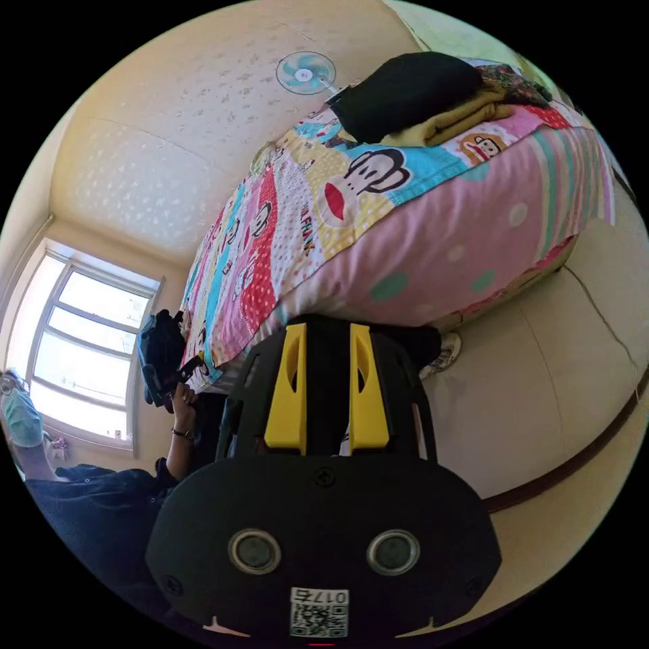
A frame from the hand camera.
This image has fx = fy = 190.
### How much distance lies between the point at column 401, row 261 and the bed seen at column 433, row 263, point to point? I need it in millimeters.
43 millimeters

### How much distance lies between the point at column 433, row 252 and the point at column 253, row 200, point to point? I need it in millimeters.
870 millimeters

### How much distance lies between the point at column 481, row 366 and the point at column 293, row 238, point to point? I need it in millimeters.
516 millimeters

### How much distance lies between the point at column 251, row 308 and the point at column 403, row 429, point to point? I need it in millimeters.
335 millimeters

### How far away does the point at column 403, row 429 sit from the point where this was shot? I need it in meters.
0.061 meters

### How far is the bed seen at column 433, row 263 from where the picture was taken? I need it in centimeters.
20.3 centimeters

